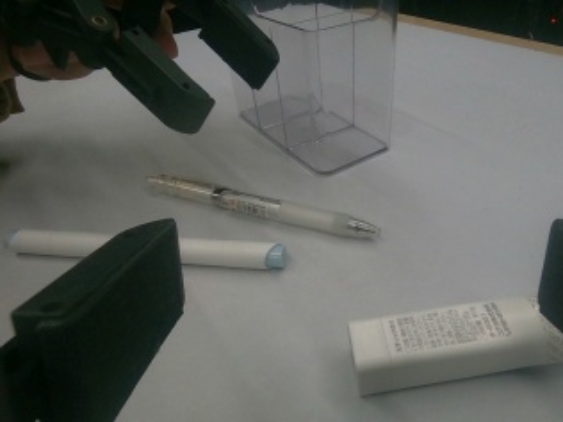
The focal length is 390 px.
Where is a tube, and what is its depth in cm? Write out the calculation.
Location: (462, 344)
Endpoints: (461, 305), (473, 376)
Size in the image = √((473 − 461)² + (376 − 305)²) = 72 px
Physical size ≈ 2.3 cm
Depth = focal length × physical size ÷ size in the image = 390 × 2.3 ÷ 72 = 12.5 cm
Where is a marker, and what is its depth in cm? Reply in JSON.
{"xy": [220, 251], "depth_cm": 18.3}
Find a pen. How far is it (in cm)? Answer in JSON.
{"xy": [264, 207], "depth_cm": 21.2}
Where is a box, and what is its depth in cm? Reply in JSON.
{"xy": [321, 79], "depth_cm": 20.6}
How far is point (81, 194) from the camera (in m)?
0.243
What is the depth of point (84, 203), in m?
0.236
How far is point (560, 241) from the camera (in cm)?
8.3
